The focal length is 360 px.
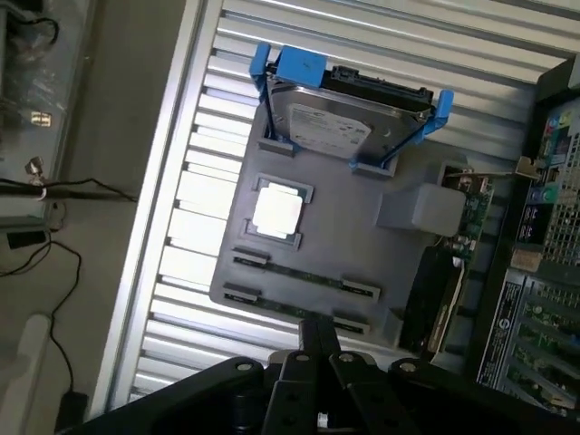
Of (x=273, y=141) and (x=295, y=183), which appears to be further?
(x=295, y=183)

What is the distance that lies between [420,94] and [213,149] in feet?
0.73

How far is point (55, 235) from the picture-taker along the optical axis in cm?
124.3

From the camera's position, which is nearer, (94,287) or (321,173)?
(321,173)

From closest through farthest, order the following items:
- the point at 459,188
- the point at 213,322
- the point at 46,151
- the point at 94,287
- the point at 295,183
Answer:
1. the point at 459,188
2. the point at 295,183
3. the point at 213,322
4. the point at 46,151
5. the point at 94,287

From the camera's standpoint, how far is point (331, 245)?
35.5 cm

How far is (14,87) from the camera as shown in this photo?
3.503 ft

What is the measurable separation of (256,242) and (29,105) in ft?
3.63

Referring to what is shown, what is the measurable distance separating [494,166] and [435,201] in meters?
0.19

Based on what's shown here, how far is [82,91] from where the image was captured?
1.20 meters

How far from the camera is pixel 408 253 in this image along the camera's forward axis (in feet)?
1.16

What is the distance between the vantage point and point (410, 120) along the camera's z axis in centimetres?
21.4

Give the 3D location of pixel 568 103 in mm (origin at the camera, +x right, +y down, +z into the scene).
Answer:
(250, -106, 316)

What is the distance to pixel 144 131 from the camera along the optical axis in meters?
1.19

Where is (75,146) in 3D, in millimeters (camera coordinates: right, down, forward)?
(-727, -256, 1202)

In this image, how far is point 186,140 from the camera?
366 millimetres

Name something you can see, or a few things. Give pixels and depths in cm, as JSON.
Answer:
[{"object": "blue bracket", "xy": [302, 67], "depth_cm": 20.1}, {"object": "CPU chip", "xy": [275, 210], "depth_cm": 34.2}, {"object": "upright expansion card", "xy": [452, 263], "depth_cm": 28.2}]

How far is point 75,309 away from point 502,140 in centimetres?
136.3
